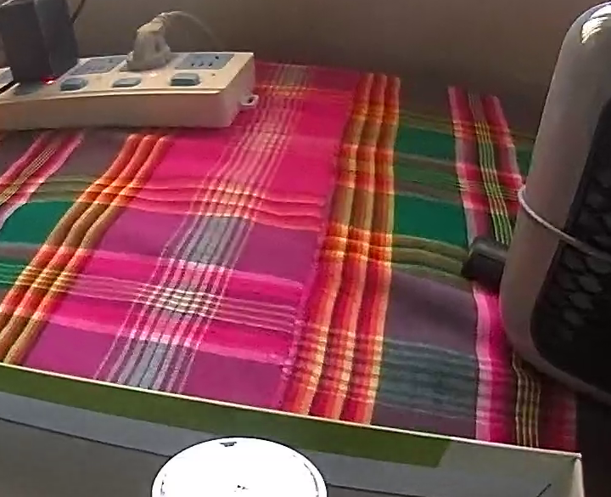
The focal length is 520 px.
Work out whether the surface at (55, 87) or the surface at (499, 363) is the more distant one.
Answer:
The surface at (55, 87)
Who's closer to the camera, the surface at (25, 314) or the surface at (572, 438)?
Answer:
The surface at (572, 438)
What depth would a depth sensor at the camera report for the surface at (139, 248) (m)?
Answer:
About 0.225 m
